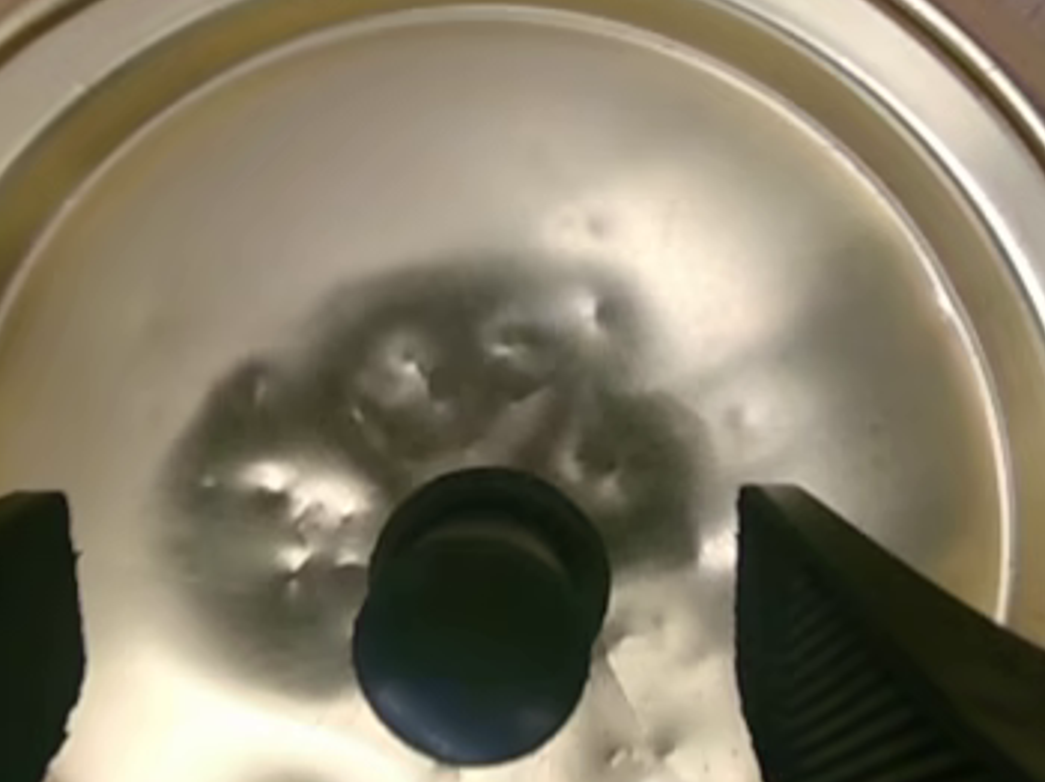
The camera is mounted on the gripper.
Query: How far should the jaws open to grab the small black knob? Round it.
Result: 1in
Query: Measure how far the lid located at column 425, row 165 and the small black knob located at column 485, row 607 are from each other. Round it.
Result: Looks like 2in.
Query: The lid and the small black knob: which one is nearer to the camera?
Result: Closer: the small black knob
